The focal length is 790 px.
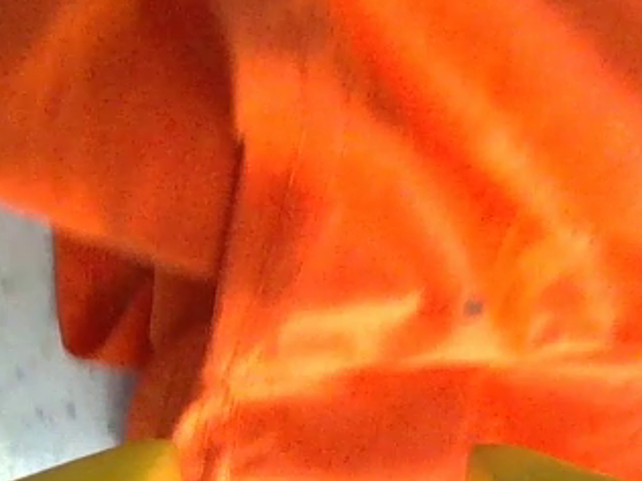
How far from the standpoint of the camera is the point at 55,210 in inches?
5.47

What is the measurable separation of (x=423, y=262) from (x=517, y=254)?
0.028 meters

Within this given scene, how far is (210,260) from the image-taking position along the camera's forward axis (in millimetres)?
146

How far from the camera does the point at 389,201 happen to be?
0.474ft

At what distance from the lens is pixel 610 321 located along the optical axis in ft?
0.620

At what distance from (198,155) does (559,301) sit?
9.1 centimetres

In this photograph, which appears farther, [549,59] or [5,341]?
[5,341]

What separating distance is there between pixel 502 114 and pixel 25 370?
0.382 feet

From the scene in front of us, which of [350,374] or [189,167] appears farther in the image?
[350,374]

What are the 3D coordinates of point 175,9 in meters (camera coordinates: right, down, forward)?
(-0.026, -0.042, 0.141)

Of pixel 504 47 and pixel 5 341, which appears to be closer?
pixel 504 47

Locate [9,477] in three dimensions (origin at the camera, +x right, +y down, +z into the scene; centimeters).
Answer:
(-7.1, 5.4, 18.2)

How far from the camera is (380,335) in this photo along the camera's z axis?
0.161m

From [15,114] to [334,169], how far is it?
56 millimetres

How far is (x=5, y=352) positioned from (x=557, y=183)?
12.4 cm

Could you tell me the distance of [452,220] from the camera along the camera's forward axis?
15.2 cm

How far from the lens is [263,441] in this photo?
16.6cm

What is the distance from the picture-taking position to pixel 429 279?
0.503 feet

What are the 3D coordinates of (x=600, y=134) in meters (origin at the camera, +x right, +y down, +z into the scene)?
(0.055, -0.021, 0.155)

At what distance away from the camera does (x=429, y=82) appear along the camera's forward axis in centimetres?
14.2

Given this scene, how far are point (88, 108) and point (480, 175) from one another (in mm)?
75
